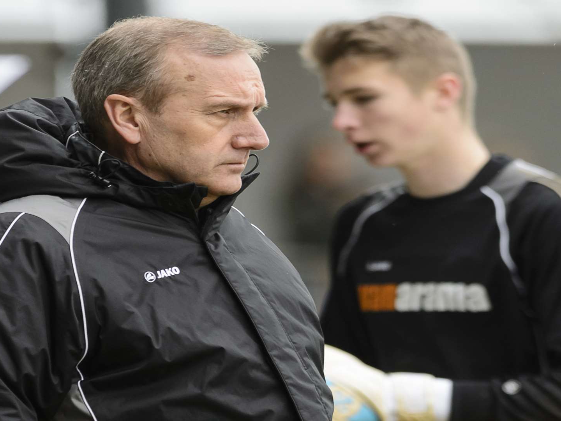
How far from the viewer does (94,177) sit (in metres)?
4.01

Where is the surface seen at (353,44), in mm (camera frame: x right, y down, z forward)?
(275, -625, 7268)

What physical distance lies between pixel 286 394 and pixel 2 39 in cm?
1121

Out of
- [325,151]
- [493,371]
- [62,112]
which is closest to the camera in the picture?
[62,112]

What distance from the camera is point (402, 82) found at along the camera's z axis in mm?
7267

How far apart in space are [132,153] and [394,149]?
3046 millimetres

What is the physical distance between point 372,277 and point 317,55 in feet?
3.18

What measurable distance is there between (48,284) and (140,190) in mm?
478

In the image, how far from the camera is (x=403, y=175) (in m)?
7.33

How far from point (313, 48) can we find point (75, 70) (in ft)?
10.5

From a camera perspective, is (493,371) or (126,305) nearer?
(126,305)

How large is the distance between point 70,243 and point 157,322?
0.23 metres

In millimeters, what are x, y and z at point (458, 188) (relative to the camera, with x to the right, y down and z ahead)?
(654, -82, 7095)

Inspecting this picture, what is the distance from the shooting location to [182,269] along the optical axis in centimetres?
399

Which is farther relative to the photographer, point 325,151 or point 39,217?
point 325,151

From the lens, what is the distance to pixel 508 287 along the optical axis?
646 centimetres

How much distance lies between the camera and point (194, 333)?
3789 millimetres

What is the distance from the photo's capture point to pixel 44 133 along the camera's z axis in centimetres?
401

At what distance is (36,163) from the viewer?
3.94 m

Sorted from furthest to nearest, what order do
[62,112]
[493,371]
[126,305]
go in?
[493,371] → [62,112] → [126,305]

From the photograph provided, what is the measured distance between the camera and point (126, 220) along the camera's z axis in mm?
3981

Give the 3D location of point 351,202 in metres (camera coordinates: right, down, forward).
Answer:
(0.29, -0.03, 7.76)
